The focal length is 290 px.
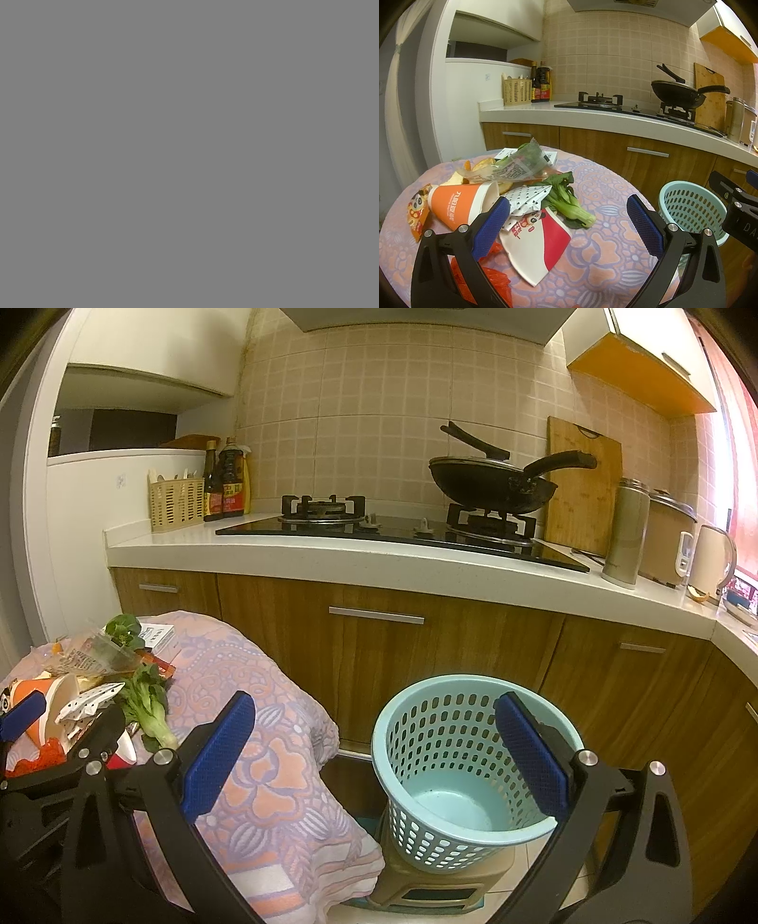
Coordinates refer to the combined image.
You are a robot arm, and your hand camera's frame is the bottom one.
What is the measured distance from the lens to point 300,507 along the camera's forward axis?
2.159 feet

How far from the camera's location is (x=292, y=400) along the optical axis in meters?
0.795

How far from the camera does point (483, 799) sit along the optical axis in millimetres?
425

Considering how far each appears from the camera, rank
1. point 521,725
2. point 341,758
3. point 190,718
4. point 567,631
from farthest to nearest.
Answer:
point 341,758
point 567,631
point 190,718
point 521,725

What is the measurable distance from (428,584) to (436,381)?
79.1cm

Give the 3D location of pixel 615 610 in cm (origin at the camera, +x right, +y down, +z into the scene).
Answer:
(37.4, -1.1, 34.6)

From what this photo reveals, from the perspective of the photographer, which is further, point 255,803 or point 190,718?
point 190,718

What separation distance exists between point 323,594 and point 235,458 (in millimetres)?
741

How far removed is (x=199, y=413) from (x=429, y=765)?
56.05 inches

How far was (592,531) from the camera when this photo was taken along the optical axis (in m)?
0.743

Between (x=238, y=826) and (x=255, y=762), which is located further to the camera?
(x=255, y=762)

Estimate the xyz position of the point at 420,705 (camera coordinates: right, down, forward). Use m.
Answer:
(0.061, 0.126, 0.397)

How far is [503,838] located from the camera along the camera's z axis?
182 millimetres

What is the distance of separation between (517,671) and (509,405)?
842 mm

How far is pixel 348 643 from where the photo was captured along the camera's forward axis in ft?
1.537

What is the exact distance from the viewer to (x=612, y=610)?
1.143ft

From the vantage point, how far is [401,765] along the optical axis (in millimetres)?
402
